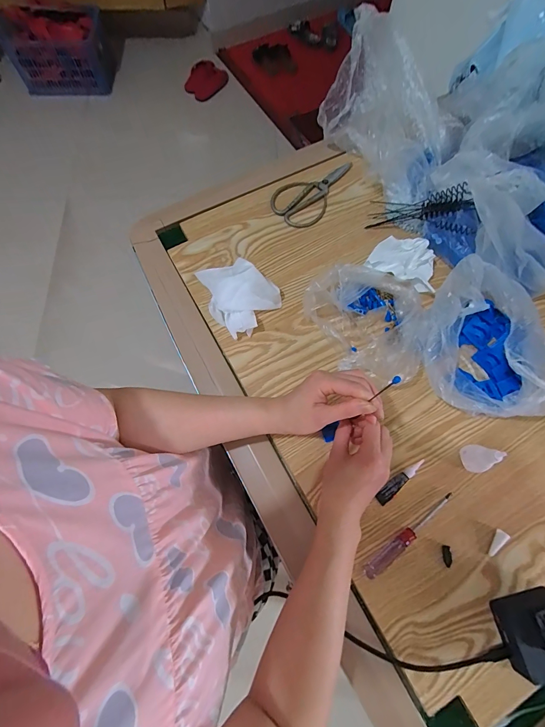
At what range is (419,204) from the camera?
578mm

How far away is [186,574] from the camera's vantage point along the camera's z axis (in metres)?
0.31

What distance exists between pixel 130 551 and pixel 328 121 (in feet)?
2.33

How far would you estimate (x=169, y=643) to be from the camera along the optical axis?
248mm

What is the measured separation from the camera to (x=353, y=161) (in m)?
0.65

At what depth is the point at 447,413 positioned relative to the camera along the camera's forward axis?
1.613ft

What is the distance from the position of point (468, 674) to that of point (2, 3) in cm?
315.2

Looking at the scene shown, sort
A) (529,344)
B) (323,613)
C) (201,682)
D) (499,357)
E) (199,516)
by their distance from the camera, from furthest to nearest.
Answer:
(499,357)
(529,344)
(199,516)
(323,613)
(201,682)

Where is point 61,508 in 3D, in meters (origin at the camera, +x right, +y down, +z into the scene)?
(-0.148, 0.101, 0.236)

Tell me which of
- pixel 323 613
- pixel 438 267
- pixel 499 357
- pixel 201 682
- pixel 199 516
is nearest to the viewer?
pixel 201 682

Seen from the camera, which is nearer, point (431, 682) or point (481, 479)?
point (431, 682)

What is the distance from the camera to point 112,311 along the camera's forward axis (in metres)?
1.54

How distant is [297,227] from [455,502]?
19.45 inches

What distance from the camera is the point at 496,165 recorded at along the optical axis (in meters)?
0.53

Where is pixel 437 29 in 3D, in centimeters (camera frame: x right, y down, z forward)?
(52.4, -106.1, 107.3)

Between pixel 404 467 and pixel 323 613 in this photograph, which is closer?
pixel 323 613

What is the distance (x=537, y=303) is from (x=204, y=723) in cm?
69.0

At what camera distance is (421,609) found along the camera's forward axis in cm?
40.9

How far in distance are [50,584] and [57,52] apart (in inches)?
96.09

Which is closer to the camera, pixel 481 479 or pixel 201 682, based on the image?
pixel 201 682

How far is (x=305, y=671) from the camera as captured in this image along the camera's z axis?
317 mm

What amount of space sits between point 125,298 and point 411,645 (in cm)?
152.5

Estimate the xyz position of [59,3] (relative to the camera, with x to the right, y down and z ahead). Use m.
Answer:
(-1.121, -1.897, 1.777)
